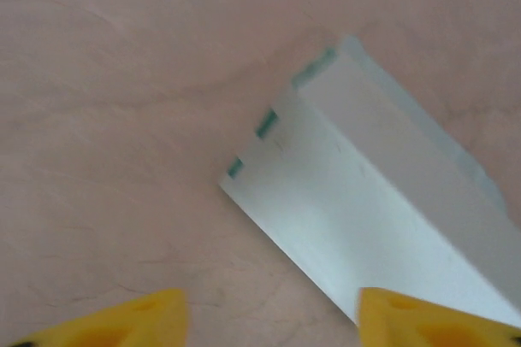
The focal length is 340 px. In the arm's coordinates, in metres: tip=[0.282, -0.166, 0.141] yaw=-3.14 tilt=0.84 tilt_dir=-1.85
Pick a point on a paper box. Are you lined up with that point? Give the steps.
Paper box: pixel (385, 220)
Going straight down, the gripper lands at: (209, 303)
Offset right in the image ≈ 0.061 m
Offset up in the image ≈ 0.034 m
Image right, in the arm's axes = (cos(yaw), sin(yaw)) = (cos(-3.14), sin(-3.14)) = (-1.000, -0.002)
Image up, in the arm's axes = (-sin(yaw), cos(yaw)) = (0.002, -1.000)
Move = offset right × image right + offset up × image up = 0.061 × (-1.000, -0.002) + 0.034 × (0.002, -1.000) = (-0.061, -0.034) m
New position = tip + move = (0.282, -0.166) + (-0.061, -0.034) = (0.221, -0.200) m
Length of the move = √((-0.061)² + (-0.034)²) = 0.070 m
Lined up (within 0.02 m)? 0.070 ≥ 0.02, so no
